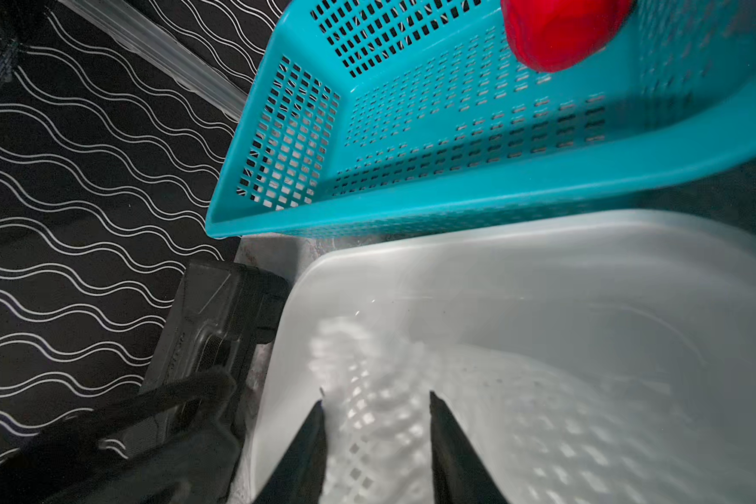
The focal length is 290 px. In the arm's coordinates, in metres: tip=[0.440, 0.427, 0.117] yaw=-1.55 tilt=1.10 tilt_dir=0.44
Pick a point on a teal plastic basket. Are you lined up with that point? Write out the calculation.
Teal plastic basket: pixel (401, 130)
Spot straight below the gripper: (493, 417)
Error right in the image ≈ -0.049 m
Error up in the image ≈ 0.242 m
Image right, in the arm's axes = (cos(yaw), sin(yaw)) = (cos(-1.55), sin(-1.55)) = (0.021, -1.000)
Image up, in the arm's axes = (-sin(yaw), cos(yaw)) = (1.000, 0.021)
Move = error right * image right + error up * image up = -0.049 * (0.021, -1.000) + 0.242 * (1.000, 0.021) = (0.241, 0.054) m
Goal = tip + move = (0.440, 0.427) + (0.241, 0.054) = (0.681, 0.481) m
Distance to move = sqrt(0.241^2 + 0.054^2) = 0.247 m
Lined up (within 0.02 m)? 0.247 >= 0.02, so no
